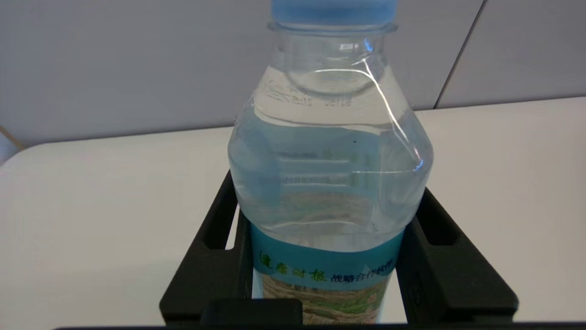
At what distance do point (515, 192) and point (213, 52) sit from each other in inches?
11.04

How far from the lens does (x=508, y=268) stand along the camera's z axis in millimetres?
209

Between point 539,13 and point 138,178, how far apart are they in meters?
0.371

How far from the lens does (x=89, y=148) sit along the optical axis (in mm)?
276

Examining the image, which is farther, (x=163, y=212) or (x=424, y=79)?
(x=424, y=79)

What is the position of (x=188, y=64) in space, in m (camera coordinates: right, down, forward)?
(-0.088, -0.085, 0.238)

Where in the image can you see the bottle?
[327,151]

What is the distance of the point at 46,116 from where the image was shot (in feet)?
0.838

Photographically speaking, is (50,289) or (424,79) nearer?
(50,289)

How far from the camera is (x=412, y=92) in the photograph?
0.971 feet

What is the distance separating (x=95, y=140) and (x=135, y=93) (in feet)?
0.239

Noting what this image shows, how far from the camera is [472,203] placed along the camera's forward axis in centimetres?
24.6

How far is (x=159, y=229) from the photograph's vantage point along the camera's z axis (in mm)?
224

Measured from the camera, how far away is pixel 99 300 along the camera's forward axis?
0.620 ft

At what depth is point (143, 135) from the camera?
288mm

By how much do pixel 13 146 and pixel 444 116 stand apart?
16.62 inches

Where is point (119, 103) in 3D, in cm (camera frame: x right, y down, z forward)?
(-15.6, -5.7, 25.7)
